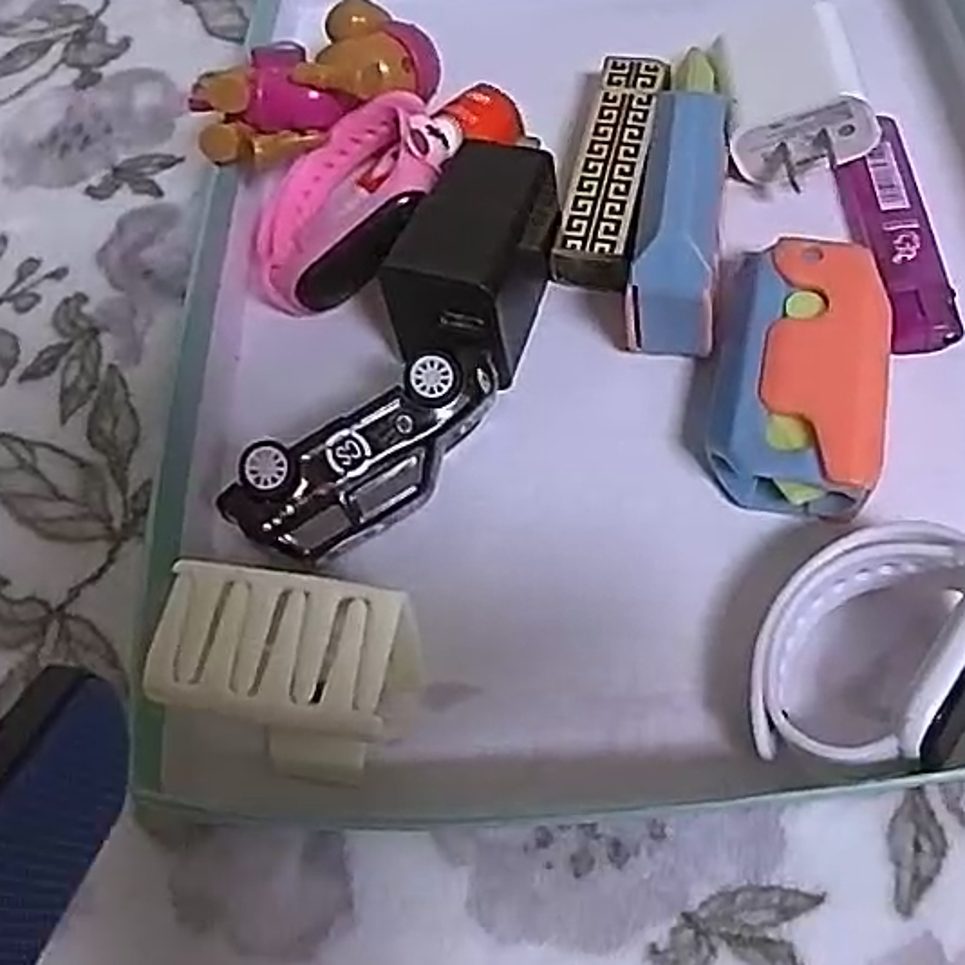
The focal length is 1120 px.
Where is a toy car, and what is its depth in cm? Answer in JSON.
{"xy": [302, 499], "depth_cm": 24.3}
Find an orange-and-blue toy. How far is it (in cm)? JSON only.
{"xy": [794, 418], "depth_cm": 25.6}
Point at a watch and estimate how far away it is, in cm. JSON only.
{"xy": [875, 557], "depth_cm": 23.5}
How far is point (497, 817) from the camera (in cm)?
22.5
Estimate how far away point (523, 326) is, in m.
0.286
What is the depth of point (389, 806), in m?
0.230
